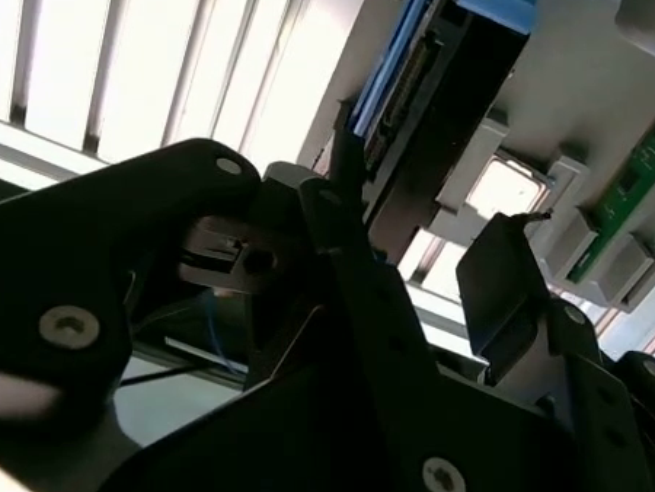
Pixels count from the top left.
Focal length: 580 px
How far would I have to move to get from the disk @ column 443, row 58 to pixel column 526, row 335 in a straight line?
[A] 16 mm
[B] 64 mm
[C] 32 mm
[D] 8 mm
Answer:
[B]
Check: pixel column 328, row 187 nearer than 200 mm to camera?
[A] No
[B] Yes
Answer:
[B]
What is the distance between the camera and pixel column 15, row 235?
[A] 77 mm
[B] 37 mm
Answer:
[A]
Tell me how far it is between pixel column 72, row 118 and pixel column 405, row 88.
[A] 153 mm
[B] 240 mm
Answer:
[B]
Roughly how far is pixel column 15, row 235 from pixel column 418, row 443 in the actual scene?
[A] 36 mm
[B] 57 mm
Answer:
[B]
